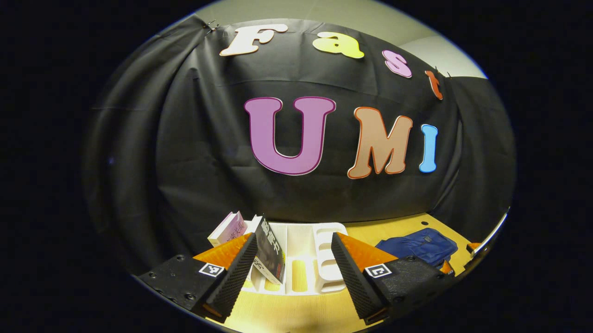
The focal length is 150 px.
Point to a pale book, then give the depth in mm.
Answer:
(228, 229), 321 mm

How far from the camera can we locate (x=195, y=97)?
410 millimetres

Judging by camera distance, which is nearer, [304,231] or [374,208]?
[304,231]

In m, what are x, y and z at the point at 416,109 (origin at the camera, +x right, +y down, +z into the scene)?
(0.550, -0.313, 0.462)

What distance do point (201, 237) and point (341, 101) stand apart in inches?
33.71

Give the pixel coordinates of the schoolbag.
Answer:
[419, 245]

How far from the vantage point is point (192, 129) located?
440mm

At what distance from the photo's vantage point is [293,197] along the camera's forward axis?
602 mm

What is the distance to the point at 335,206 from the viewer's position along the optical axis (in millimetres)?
619

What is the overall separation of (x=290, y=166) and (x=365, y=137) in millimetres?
307

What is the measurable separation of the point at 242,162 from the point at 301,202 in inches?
12.12

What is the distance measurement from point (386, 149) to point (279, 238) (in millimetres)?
551

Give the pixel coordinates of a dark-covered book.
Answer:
(271, 249)

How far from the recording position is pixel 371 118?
0.477 meters

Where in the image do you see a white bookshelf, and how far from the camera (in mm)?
(305, 256), 455 mm

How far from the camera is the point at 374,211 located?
2.100ft

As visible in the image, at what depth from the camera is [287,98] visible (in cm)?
47.7

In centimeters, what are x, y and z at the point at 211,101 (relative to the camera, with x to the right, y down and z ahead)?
(-33.0, -29.6, 44.7)

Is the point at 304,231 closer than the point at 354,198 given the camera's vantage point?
Yes

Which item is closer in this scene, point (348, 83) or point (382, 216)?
point (348, 83)

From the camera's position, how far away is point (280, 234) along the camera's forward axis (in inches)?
17.08
